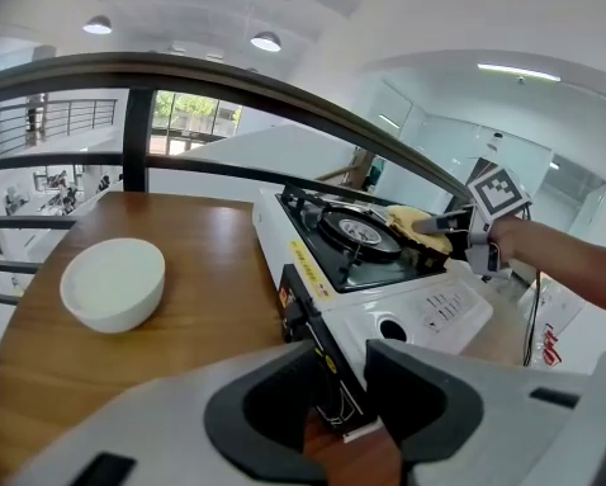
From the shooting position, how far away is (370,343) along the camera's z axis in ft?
0.305

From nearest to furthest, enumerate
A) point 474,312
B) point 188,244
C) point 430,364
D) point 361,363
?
point 430,364
point 361,363
point 474,312
point 188,244

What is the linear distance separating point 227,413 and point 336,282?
0.125 metres

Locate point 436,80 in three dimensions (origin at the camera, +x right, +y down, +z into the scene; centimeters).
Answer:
(239.4, -321.2, 246.9)

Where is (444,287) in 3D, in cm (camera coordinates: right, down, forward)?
(17.3, 5.6, 19.3)

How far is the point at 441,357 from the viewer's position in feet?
0.215

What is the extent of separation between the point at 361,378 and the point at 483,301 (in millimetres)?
242

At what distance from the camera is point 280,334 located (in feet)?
0.626

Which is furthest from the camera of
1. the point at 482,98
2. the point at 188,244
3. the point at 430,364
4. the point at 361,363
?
the point at 482,98

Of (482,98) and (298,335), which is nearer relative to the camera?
(298,335)

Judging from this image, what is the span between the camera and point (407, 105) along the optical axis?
117.24 inches

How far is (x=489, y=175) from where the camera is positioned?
18.0 cm

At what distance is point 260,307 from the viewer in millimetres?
214

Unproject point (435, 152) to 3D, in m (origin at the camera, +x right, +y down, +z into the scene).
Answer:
(2.500, -1.810, 2.973)

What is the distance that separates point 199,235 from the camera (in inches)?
11.65

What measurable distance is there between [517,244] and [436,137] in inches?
164.03

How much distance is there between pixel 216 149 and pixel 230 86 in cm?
174.0

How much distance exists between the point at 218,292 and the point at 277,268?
7.5 cm

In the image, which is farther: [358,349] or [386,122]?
[386,122]

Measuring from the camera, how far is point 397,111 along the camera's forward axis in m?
3.020

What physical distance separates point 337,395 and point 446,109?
4534 millimetres

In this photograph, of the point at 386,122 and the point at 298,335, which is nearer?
the point at 298,335

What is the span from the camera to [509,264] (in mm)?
179
